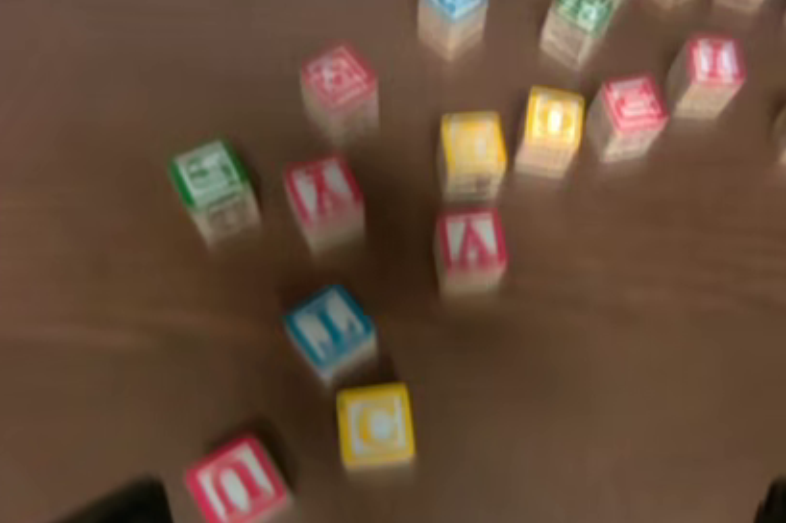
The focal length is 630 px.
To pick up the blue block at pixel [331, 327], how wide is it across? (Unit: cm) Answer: 3.1 centimeters.
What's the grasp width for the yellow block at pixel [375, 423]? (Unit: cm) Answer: 3.0 centimeters.
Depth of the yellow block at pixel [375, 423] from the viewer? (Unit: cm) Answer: 26.3 centimeters.
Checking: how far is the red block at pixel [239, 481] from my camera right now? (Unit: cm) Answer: 24.9 centimeters.
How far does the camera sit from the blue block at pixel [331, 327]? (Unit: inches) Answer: 10.8 inches.
